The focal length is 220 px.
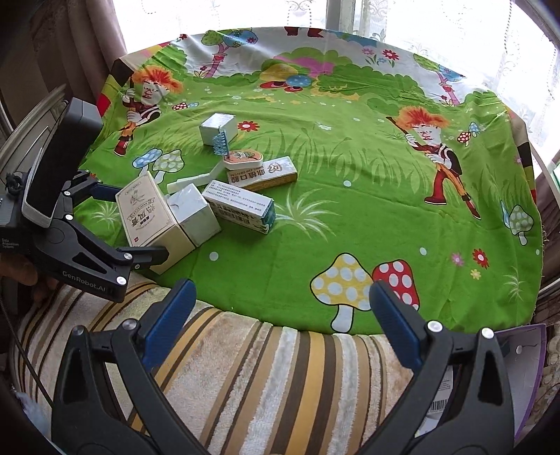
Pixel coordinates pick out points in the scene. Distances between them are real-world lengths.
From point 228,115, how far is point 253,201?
0.575 ft

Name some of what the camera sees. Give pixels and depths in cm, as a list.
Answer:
- cushion (263,378): 10.0 cm

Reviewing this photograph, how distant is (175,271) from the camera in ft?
0.651

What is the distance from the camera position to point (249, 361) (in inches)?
4.37

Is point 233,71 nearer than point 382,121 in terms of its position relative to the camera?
No

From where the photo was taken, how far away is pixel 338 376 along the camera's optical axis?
0.348ft

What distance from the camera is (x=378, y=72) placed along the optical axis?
1.273ft

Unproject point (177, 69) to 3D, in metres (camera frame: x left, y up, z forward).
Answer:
(0.261, 0.368, 0.393)

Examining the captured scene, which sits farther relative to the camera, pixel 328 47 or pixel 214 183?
pixel 328 47

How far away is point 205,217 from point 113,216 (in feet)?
0.539

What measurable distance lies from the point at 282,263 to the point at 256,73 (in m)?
0.454

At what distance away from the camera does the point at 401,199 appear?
245 millimetres

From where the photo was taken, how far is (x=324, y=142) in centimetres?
30.3

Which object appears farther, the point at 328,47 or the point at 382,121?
the point at 328,47

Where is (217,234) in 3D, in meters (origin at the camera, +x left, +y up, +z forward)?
(0.070, -0.017, 0.222)

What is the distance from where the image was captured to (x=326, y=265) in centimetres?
20.3

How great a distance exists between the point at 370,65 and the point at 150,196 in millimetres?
529

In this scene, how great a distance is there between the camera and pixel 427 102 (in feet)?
1.150
